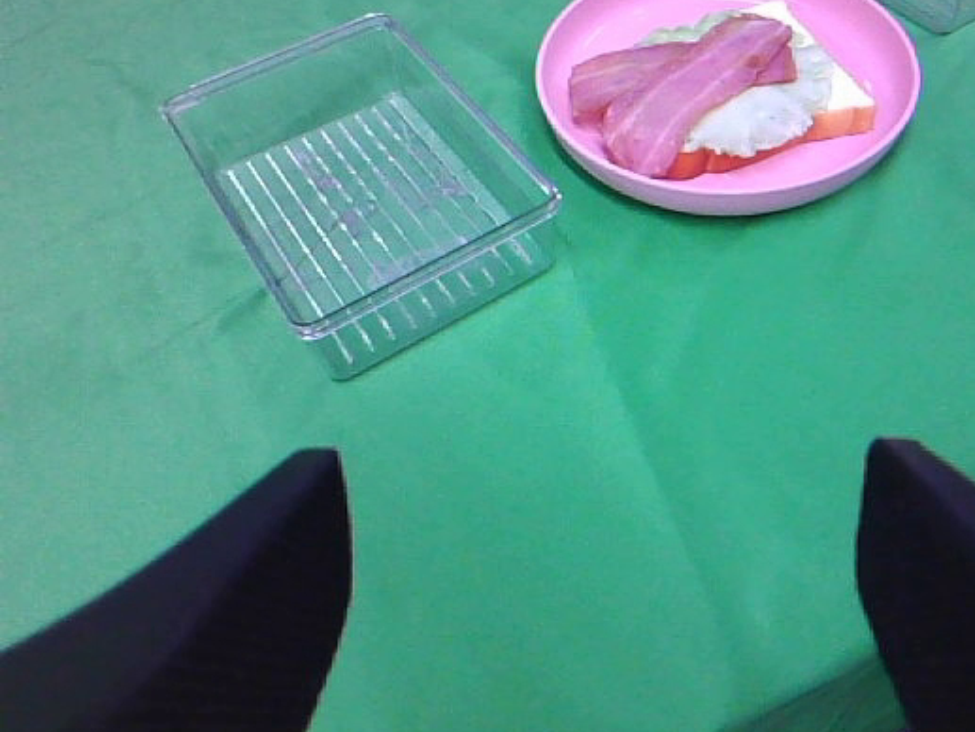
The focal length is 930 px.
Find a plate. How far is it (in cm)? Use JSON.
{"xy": [613, 14], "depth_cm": 57.3}
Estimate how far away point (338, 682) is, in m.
0.34
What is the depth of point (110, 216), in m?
0.50
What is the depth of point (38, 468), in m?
0.41
